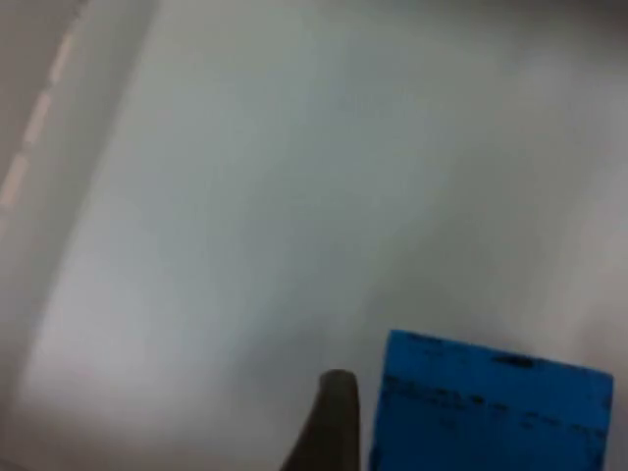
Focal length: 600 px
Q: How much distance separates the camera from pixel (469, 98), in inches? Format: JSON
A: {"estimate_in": 7.9}
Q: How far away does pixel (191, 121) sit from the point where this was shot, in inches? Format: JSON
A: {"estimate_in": 8.7}
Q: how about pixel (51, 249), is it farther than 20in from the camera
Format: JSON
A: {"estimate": false}
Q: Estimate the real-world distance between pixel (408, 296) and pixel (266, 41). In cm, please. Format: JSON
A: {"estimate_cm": 10.3}
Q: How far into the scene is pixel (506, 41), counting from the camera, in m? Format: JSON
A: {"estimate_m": 0.201}
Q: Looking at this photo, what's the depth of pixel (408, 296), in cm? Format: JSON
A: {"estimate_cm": 20.1}
